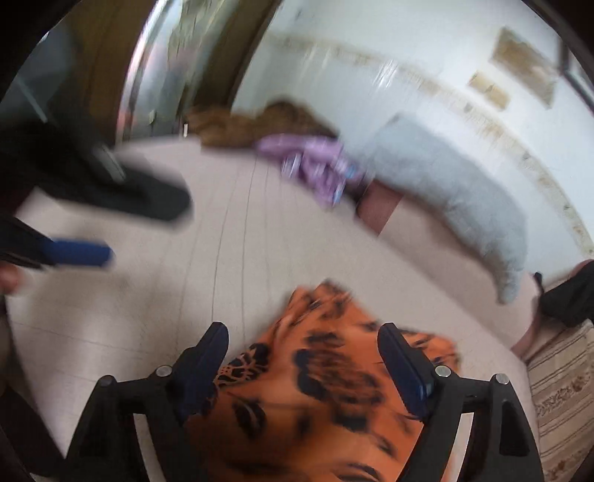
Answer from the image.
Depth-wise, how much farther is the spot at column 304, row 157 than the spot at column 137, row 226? 28.9 centimetres
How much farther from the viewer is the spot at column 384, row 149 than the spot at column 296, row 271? 17.0 centimetres
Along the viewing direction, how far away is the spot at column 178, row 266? 24.7 centimetres
